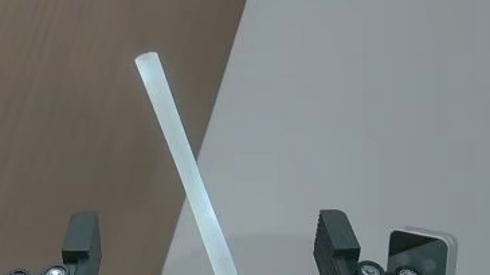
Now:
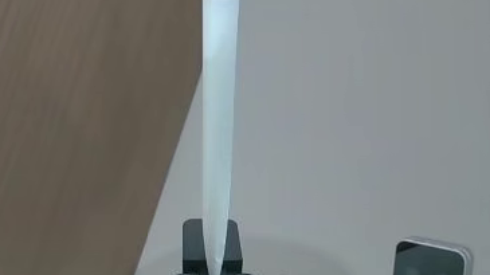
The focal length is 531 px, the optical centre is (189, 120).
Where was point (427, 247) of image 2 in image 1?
[416, 235]
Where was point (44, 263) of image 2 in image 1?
hidden
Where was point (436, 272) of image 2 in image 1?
[424, 258]
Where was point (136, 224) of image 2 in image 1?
[162, 220]
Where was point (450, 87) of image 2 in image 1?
[458, 89]
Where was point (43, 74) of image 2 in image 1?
[78, 84]
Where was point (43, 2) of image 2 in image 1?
[78, 20]
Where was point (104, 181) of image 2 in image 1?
[132, 180]
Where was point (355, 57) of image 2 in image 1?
[367, 60]
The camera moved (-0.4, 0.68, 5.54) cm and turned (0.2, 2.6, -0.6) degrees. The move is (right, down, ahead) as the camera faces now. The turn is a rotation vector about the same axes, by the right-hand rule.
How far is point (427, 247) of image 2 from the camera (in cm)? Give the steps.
Match in image 1: (416, 235)
Lens distortion: small
Corrected for the turn = (416, 235) rotated by (-0.2, -2.6, 0.6) degrees = (387, 237)
Parallax in x = 387 - 427 = -40 px
Pixels from centre = 387 - 189 = 198 px
Depth = (focal length * move right - pixels from centre * move ahead) / parallax = (531 * (-0.4) - 198 * 5.54) / (-40) = (-212.4 - 1096.92) / (-40) = -1309.32 / (-40) = 32.7 cm
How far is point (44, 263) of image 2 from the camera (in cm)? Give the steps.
Match in image 1: hidden, so can't triangulate
Estimated depth: about 62.4 cm
